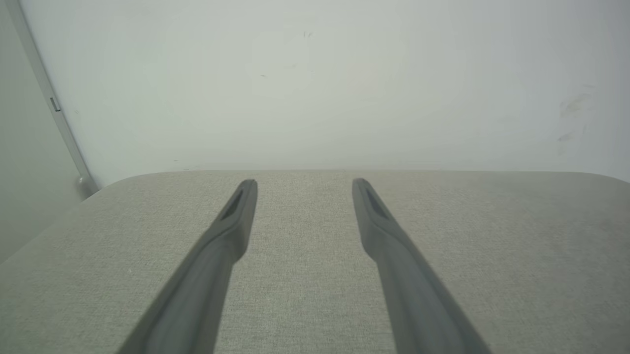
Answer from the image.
Say the depth of point 491,246. (in cm)
Answer:
28.6 centimeters
From where this photo was taken, how far away is point 89,45? (in cm)
Answer:
54.7 centimeters
Which one's further back, point 120,236 or point 383,48?
Answer:
point 383,48
how far point 427,135 from point 383,48
(in cm)
Answer:
26.4 centimeters
the depth at point 406,157? (in cm)
Answer:
69.1 centimeters
what is distance of point 427,135 to the camera
(in cm)
Answer:
66.4 centimeters
what is distance of point 486,310 to the camera
(in cm)
Answer:
21.8 centimeters
